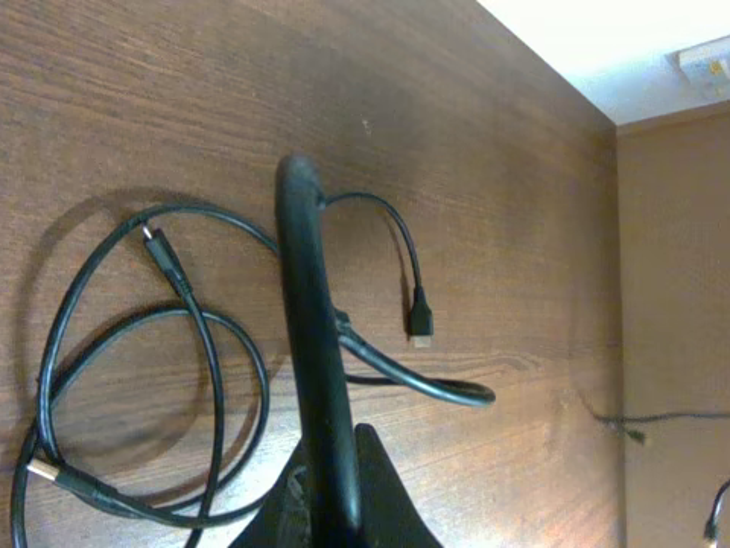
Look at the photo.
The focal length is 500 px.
The spot at pixel x=634, y=522 further away than the spot at pixel x=342, y=169?
=> Yes.
What's the straight distance from the spot at pixel x=196, y=105 over to the spot at pixel x=53, y=235 (mm)?
=> Approximately 115 mm.
Depth to the spot at pixel x=31, y=364, please. I need it in mm.
=> Approximately 228 mm.
Of the spot at pixel x=196, y=105 and the spot at pixel x=53, y=235, which sits deeper in the scene?
=> The spot at pixel x=196, y=105.
Quick one: the spot at pixel x=595, y=265 or the spot at pixel x=35, y=139, which is farther out from the camera?
=> The spot at pixel x=595, y=265.
what is distance between the spot at pixel x=634, y=522 and the spot at pixel x=35, y=139
I need it in mm.
=> Approximately 1054 mm.
Can you estimate how far the spot at pixel x=342, y=169 is from the spot at pixel x=31, y=364 (mm)?
=> Approximately 248 mm.
